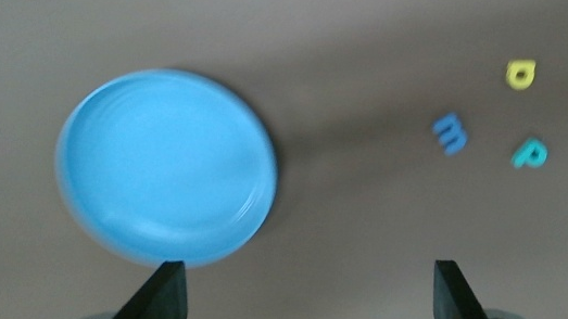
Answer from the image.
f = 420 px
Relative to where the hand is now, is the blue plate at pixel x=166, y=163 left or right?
Left
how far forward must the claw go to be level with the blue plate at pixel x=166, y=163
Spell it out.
Twenty-four centimetres
